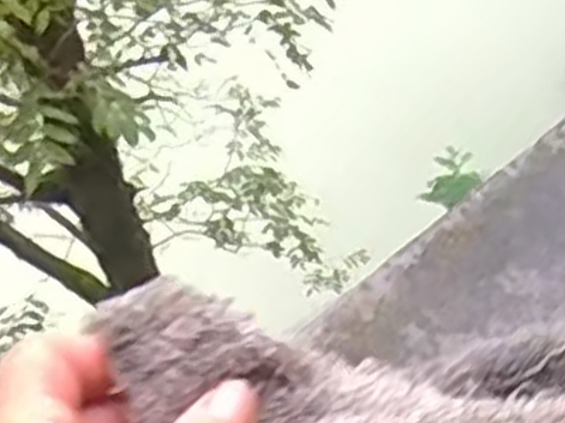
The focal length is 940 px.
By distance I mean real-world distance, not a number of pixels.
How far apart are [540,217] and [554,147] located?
0.047 m

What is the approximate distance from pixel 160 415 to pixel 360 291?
164mm

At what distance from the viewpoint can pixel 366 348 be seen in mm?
386

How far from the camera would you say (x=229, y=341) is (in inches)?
10.28

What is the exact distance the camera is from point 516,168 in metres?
0.434

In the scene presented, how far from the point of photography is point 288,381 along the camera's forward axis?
0.270 meters

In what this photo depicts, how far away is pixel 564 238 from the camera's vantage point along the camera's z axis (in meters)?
0.404

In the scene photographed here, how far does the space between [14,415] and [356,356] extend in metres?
0.182

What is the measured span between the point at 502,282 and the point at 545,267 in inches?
0.84

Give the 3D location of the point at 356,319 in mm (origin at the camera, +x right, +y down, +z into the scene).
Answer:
(31, 46, 395)

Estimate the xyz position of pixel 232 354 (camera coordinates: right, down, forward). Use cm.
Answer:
(-1.4, 4.0, 26.2)

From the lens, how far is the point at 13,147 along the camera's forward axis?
103.78 inches

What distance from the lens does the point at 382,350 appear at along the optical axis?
38.6 centimetres

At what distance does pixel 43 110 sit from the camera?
8.596 feet

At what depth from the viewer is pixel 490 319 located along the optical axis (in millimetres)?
386

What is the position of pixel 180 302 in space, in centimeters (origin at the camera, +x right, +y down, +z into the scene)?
(-2.7, 2.5, 26.2)

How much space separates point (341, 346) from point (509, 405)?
4.26 inches
